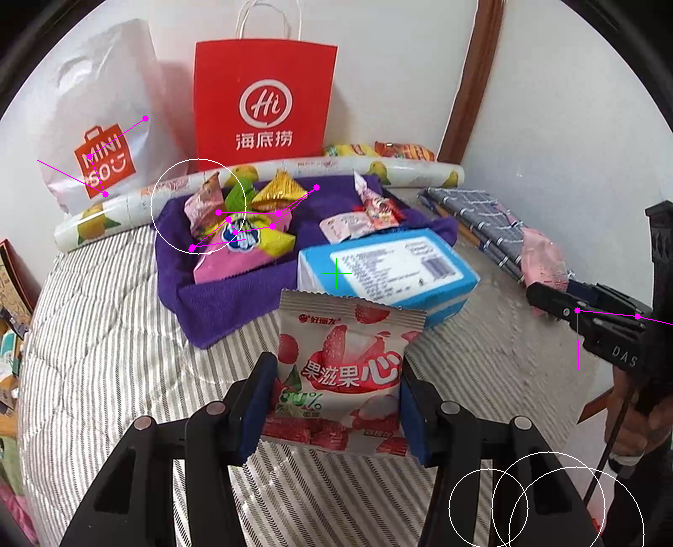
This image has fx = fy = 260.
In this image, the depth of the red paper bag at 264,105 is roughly 0.316 m.
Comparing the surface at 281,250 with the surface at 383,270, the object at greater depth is the surface at 281,250.
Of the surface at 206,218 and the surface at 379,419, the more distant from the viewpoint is the surface at 206,218.
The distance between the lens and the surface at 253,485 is 0.130 m.
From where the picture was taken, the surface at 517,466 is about 0.044 m away.
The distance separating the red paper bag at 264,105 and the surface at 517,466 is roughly 0.460 m.
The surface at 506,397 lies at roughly 0.196 m from the camera.
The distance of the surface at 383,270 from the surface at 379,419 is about 0.132 m.
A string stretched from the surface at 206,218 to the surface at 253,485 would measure 0.262 m.
